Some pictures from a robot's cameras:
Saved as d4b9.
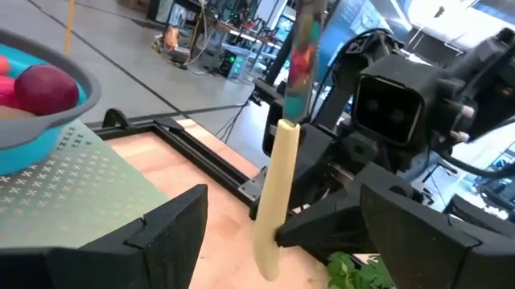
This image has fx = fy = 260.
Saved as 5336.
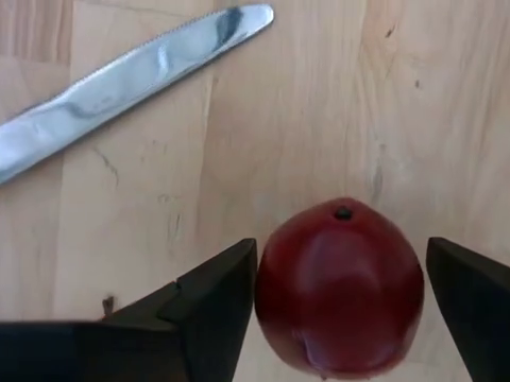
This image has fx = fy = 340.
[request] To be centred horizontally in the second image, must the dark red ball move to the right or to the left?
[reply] Left
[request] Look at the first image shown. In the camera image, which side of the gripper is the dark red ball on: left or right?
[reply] Left
